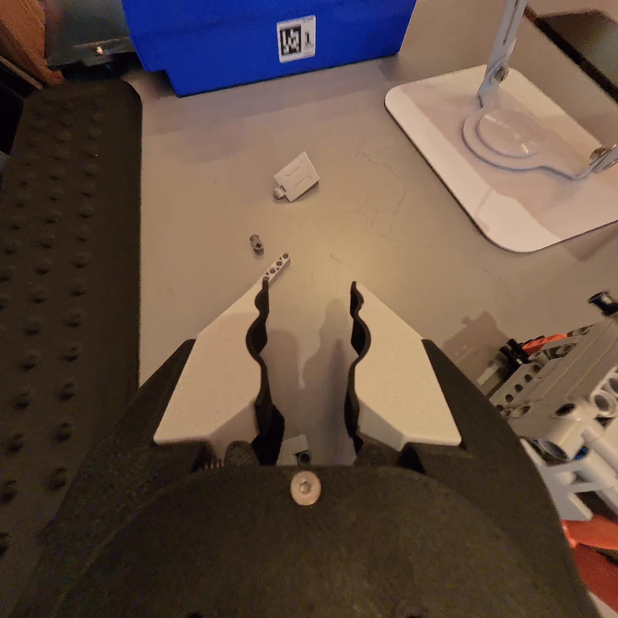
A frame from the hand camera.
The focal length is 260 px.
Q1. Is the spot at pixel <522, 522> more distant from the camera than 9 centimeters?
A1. No.

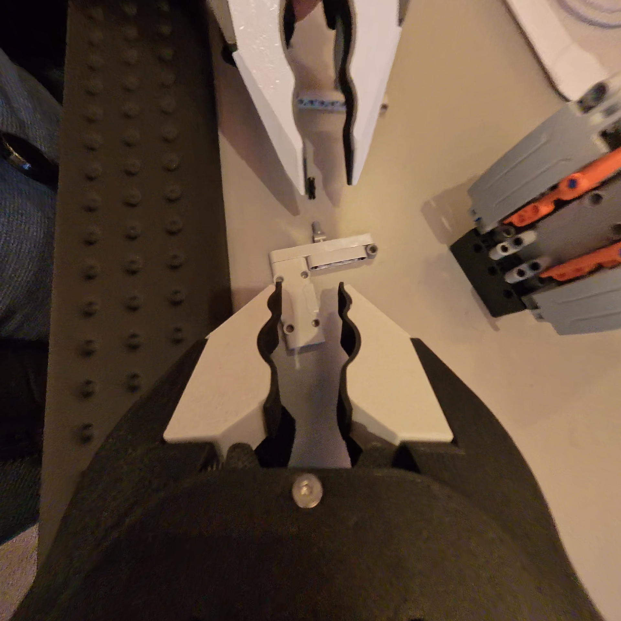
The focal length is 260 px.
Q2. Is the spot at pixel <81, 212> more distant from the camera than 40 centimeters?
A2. No.

